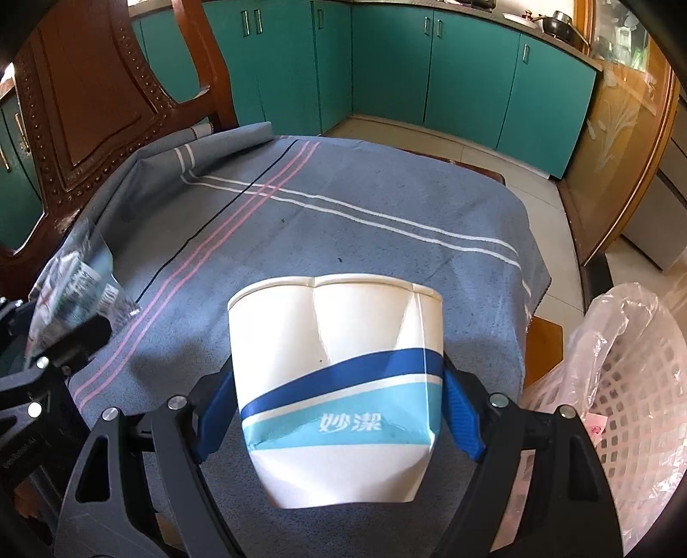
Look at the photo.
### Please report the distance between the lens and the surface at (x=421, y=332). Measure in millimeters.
96

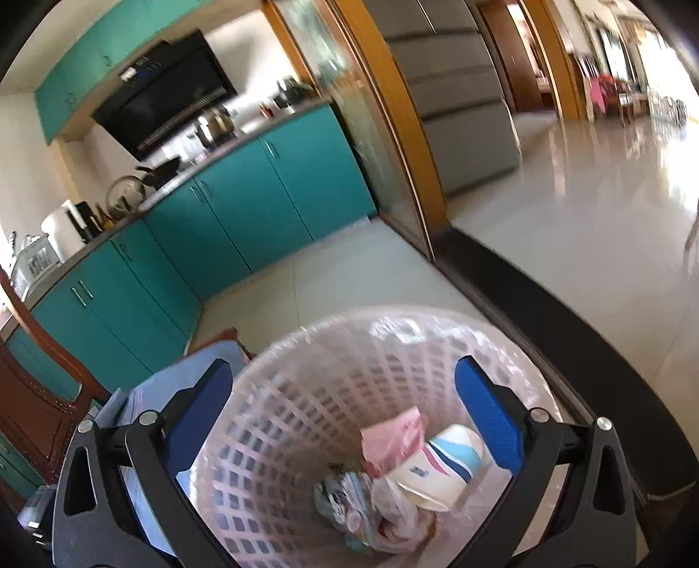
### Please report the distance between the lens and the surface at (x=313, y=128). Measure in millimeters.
1249

